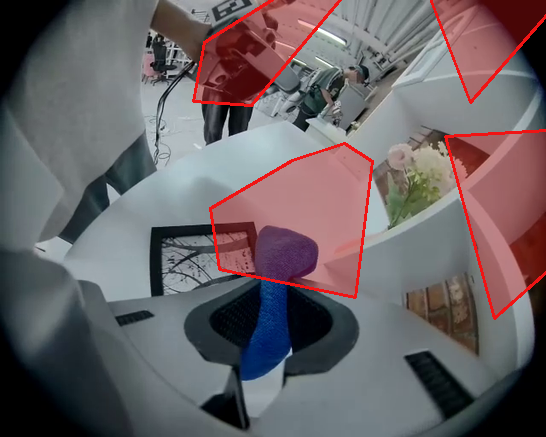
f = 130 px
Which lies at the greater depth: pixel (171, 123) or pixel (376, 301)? Pixel (171, 123)
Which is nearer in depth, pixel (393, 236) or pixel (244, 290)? Pixel (244, 290)
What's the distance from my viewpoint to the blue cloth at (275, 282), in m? 0.095 metres
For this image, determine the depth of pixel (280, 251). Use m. 0.110 metres
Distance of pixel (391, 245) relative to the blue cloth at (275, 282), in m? 0.174 metres
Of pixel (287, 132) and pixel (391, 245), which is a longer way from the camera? Pixel (287, 132)
